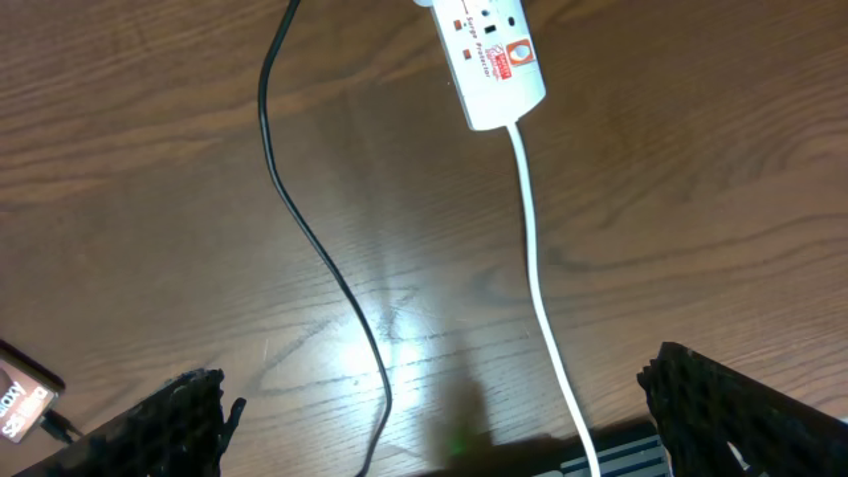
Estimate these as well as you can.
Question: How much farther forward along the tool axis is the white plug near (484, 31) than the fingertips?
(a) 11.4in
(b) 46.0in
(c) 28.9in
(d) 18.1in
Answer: (a) 11.4in

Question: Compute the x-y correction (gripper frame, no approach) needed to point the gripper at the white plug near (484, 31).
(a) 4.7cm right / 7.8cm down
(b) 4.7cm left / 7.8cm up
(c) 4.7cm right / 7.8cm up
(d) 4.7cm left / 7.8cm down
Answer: (c) 4.7cm right / 7.8cm up

